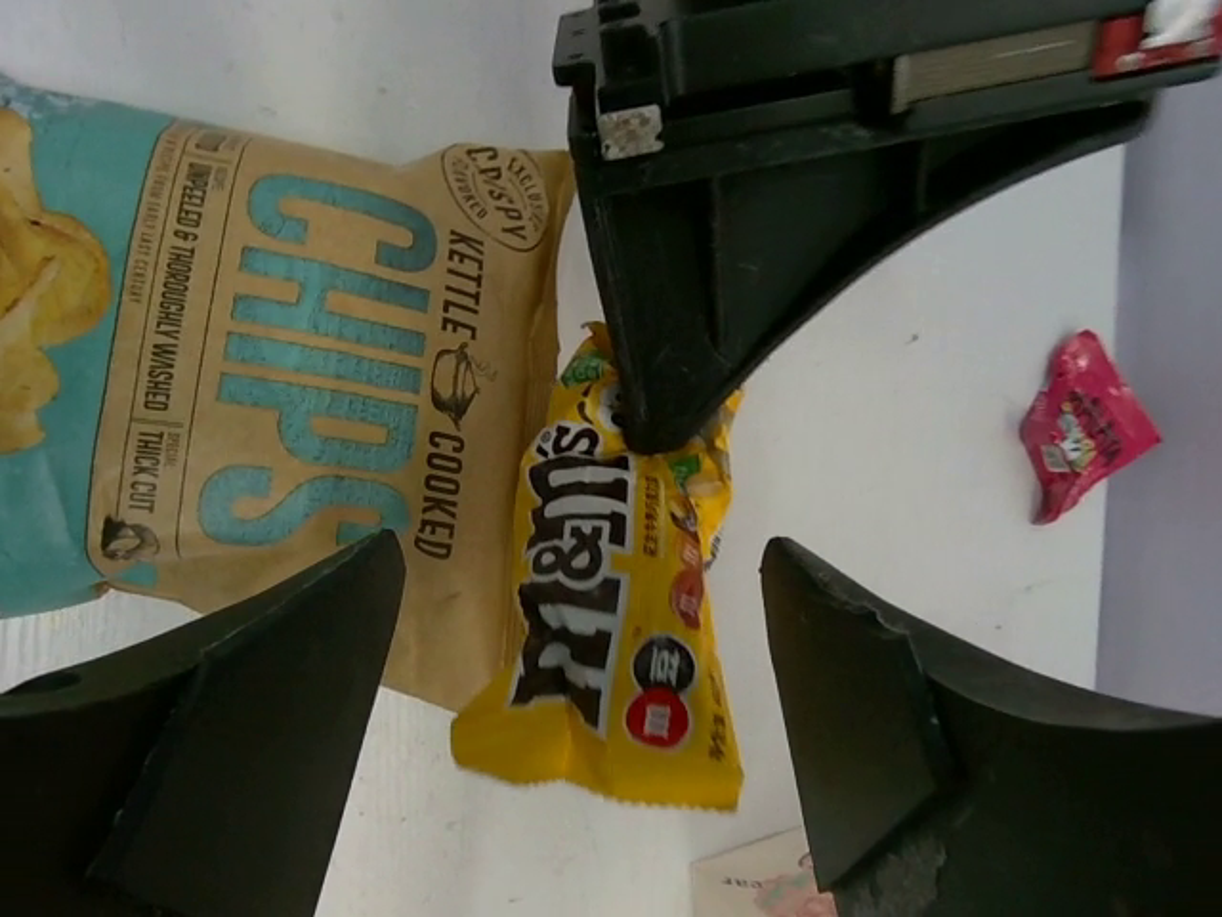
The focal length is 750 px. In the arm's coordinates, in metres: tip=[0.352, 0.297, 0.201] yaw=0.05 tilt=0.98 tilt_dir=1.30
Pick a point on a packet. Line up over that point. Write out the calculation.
Packet: pixel (613, 707)
Where the gripper would land: (553, 546)
Offset right in the picture: about 0.006 m
Offset up in the picture: about -0.031 m
Picture right, in the arm's axes = (cos(yaw), sin(yaw)) = (cos(0.05), sin(0.05)) = (0.999, 0.050)
Picture up, in the arm's axes = (-sin(yaw), cos(yaw)) = (-0.050, 0.999)
Move = offset right * picture right + offset up * picture up = 0.006 * (0.999, 0.050) + (-0.031) * (-0.050, 0.999) = (0.008, -0.031) m
Goal = tip + move = (0.352, 0.297) + (0.008, -0.031) = (0.360, 0.266) m
Length of the move = sqrt(0.008^2 + (-0.031)^2) = 0.032 m
Lined up already (within 0.02 m)? 0.032 >= 0.02, so no
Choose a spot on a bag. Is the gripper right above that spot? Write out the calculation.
Bag: pixel (277, 352)
Where the gripper would land: (553, 546)
Offset right in the picture: about -0.055 m
Offset up in the picture: about 0.049 m
Picture right, in the arm's axes = (cos(yaw), sin(yaw)) = (cos(0.05), sin(0.05)) = (0.999, 0.050)
Picture up, in the arm's axes = (-sin(yaw), cos(yaw)) = (-0.050, 0.999)
Move = offset right * picture right + offset up * picture up = -0.055 * (0.999, 0.050) + 0.049 * (-0.050, 0.999) = (-0.057, 0.046) m
Goal = tip + move = (0.352, 0.297) + (-0.057, 0.046) = (0.295, 0.343) m
Length of the move = sqrt((-0.057)^2 + 0.046^2) = 0.073 m
Lined up (within 0.02 m)? 0.073 >= 0.02, so no
